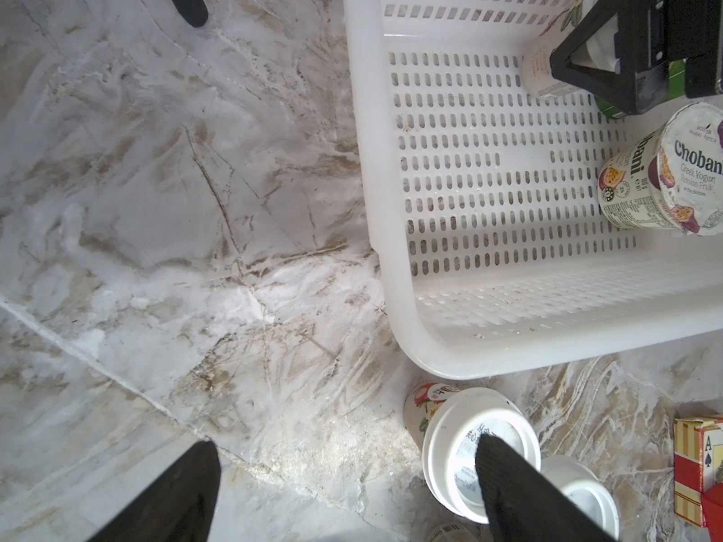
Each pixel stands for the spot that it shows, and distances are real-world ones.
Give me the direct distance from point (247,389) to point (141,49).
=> 23.0 centimeters.
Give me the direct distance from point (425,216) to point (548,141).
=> 13.3 centimeters.
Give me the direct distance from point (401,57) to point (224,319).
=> 23.1 centimeters.
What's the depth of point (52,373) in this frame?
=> 18.4 centimeters.
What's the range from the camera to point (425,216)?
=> 24.5 centimeters.
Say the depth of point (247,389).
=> 21.3 centimeters.
